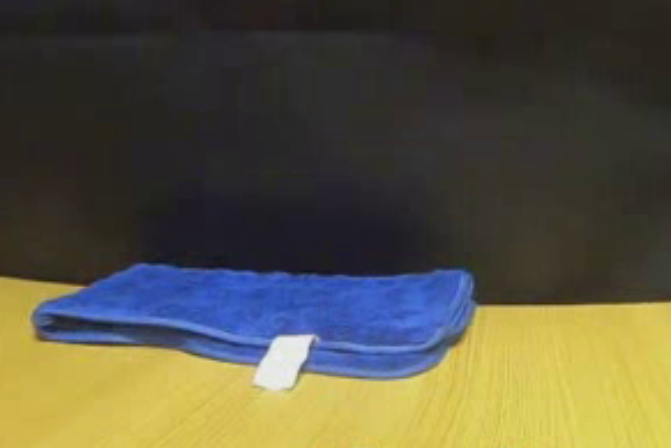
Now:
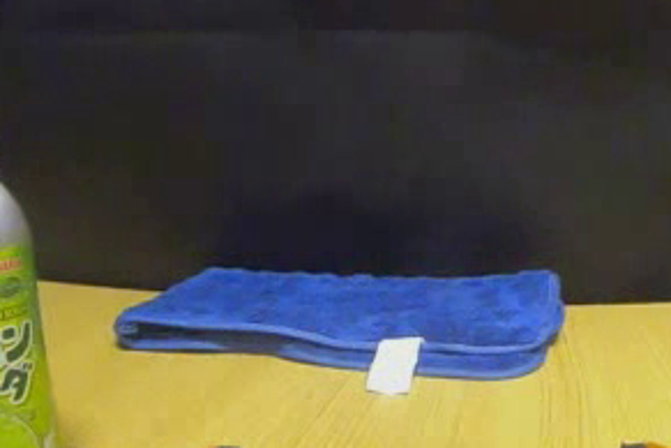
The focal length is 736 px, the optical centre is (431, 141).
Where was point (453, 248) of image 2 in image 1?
[372, 246]
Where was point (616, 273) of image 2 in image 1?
[538, 274]
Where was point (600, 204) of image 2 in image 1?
[513, 204]
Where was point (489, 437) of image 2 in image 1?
[359, 437]
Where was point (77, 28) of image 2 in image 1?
[6, 32]
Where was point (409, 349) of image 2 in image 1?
[300, 346]
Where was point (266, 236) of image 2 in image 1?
[186, 235]
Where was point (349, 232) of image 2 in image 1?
[265, 231]
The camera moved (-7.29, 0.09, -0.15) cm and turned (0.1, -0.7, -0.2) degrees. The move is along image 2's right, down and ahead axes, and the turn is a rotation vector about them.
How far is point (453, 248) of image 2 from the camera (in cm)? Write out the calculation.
In image 1: (372, 246)
Lens distortion: too large to triangulate
Depth by eye: about 68.5 cm
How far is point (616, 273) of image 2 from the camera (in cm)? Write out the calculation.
In image 1: (538, 274)
Lens distortion: too large to triangulate
Depth by eye: about 67.7 cm
